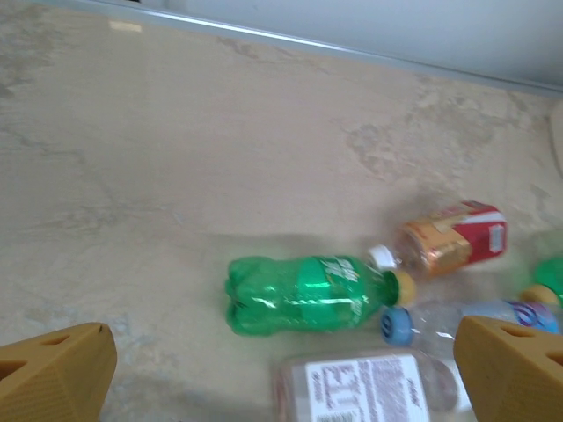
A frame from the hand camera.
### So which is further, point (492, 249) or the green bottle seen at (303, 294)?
It's point (492, 249).

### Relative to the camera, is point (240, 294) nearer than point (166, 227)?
yes

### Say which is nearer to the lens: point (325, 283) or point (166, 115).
point (325, 283)

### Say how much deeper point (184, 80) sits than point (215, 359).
Something like 12 cm.

